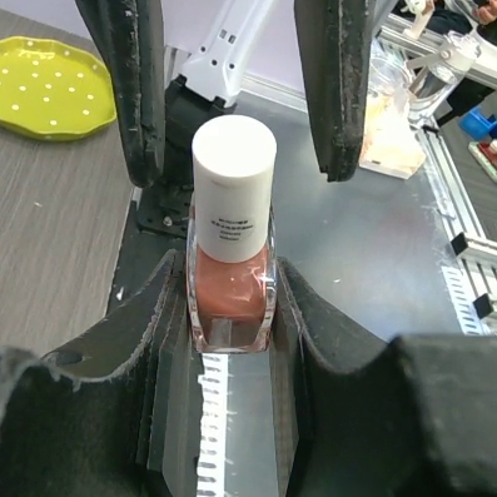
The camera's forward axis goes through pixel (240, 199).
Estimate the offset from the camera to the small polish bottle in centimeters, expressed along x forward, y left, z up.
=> (10.7, 0.2, -1.7)
